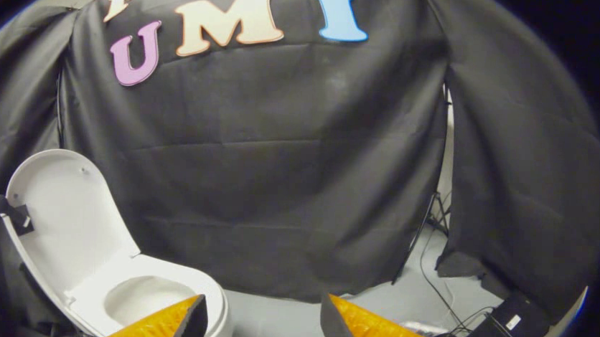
Camera distance of point (83,115)? Round it. Answer: 68 cm
how far away is point (115,105) from the camera in this shot
Round it. Answer: 72 cm
Say how far point (364,242) is from point (268,122). Round it. Answer: 58 cm
